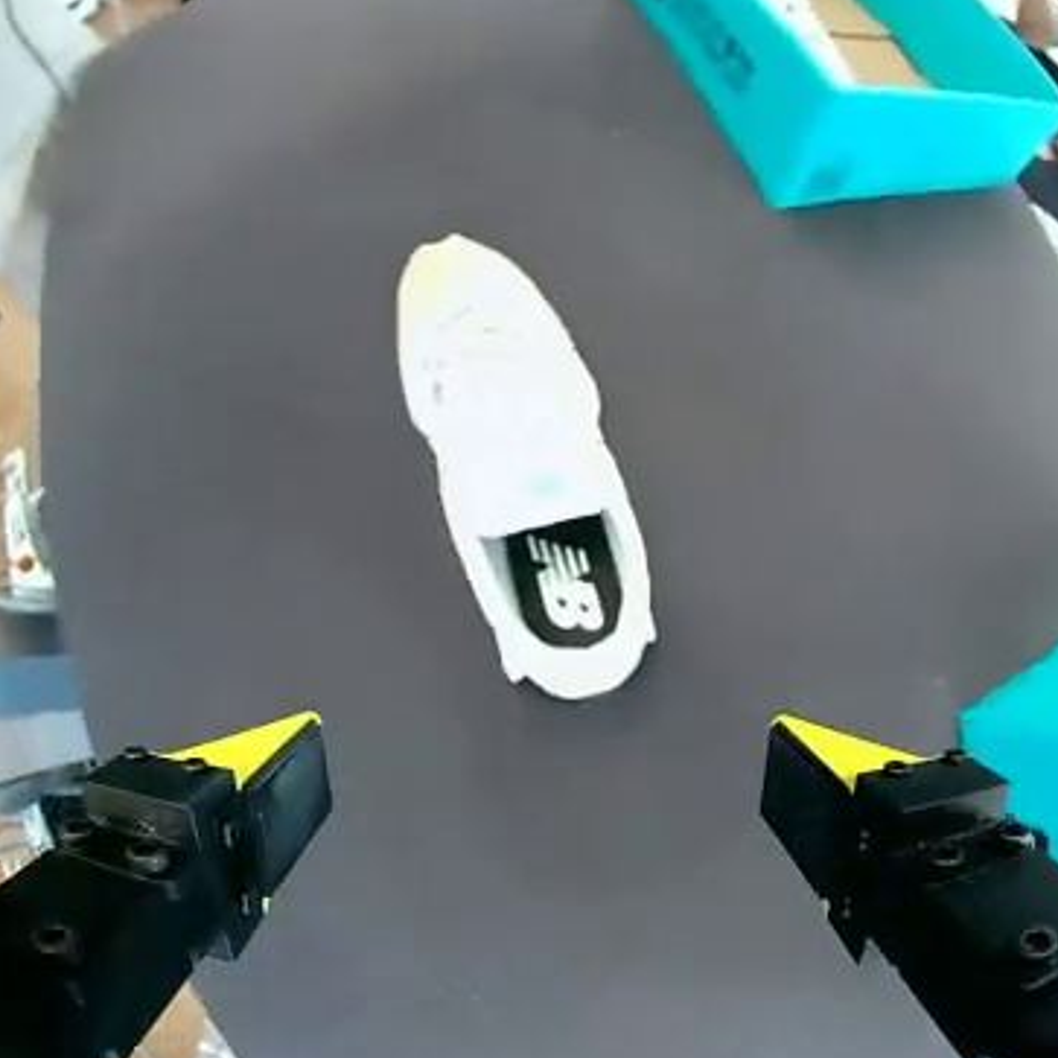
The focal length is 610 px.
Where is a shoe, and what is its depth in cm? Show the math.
Pixel: (496, 383)
Edge pixels: (442, 494), (602, 439)
Apparent span = sqrt((602 - 442)^2 + (494 - 439)^2) = 169 px
Actual span: about 8.0 cm
Distance = focal length * actual span / apparent span = 610 * 8.0 / 169 = 28.9 cm
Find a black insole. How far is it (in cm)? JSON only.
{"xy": [569, 590], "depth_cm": 34.2}
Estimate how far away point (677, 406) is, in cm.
39.8
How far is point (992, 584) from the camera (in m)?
0.378
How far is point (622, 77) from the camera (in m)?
0.446
